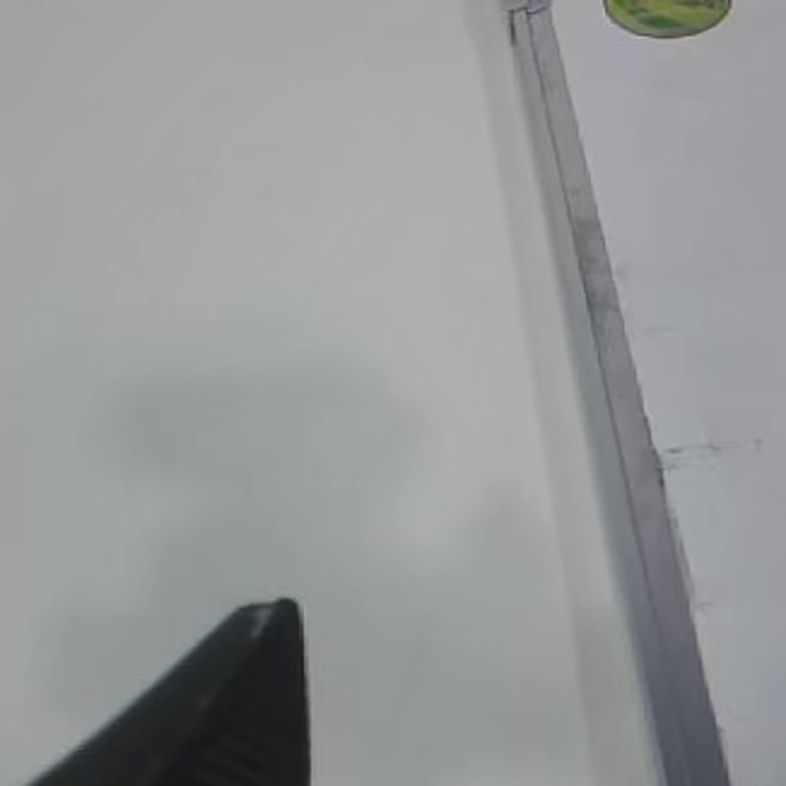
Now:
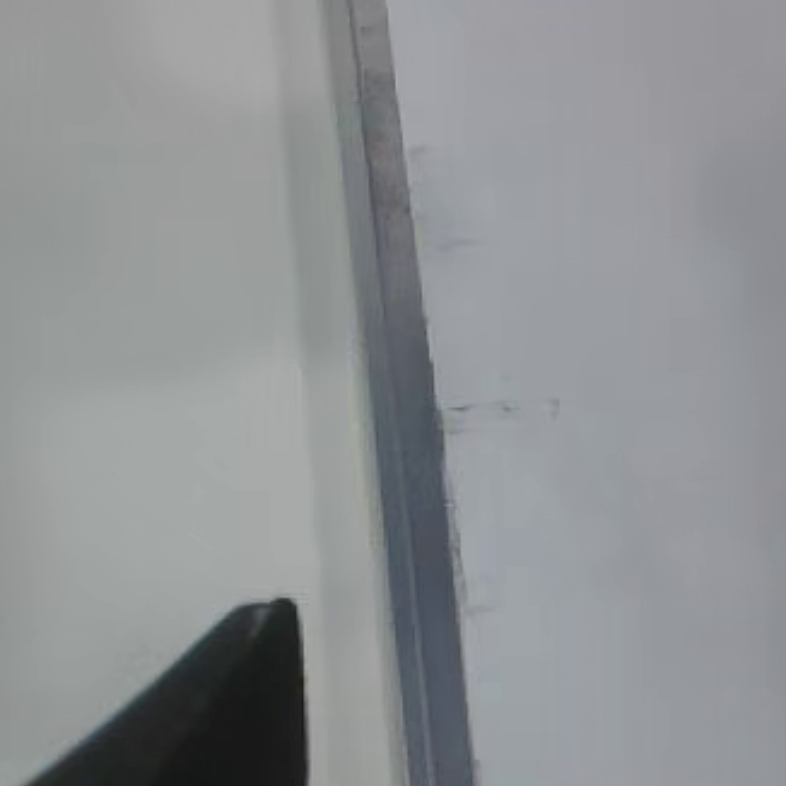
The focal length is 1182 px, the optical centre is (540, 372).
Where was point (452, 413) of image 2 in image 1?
[668, 454]
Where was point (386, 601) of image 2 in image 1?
[626, 598]
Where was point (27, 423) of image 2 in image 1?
[333, 479]
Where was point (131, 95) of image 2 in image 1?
[402, 255]
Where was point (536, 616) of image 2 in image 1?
[759, 606]
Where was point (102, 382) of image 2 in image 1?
[388, 447]
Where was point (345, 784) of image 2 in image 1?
[603, 746]
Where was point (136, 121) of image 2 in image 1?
[406, 272]
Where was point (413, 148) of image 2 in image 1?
[618, 268]
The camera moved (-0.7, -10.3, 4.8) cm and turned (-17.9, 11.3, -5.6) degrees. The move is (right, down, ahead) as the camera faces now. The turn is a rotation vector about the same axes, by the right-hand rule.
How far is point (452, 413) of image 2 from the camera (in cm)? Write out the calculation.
Same point in image 1: (668, 454)
Lens distortion: small
Without the rotation = (668, 454) rotated by (17.9, -11.3, 5.6) degrees = (443, 79)
Parallax in y = 79 - 413 = -334 px
Pixels from centre = 79 - 372 = -293 px
Depth = (focal length · move down - pixels from centre · move ahead) / parallax = (1182 · (-10.3) - (-293) · 4.8) / (-334) = (-12174.6 - (-1406.4)) / (-334) = -10768.2 / (-334) = 32.2 cm
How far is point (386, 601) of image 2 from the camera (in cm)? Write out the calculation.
Same point in image 1: (626, 598)
Lens distortion: small
Without the rotation = (626, 598) rotated by (17.9, -11.3, 5.6) degrees = (386, 221)
Parallax in y = 221 - 601 = -380 px
Pixels from centre = 221 - 372 = -151 px
Depth = (focal length · move down - pixels from centre · move ahead) / parallax = (1182 · (-10.3) - (-151) · 4.8) / (-380) = (-12174.6 - (-724.8)) / (-380) = -11449.8 / (-380) = 30.1 cm
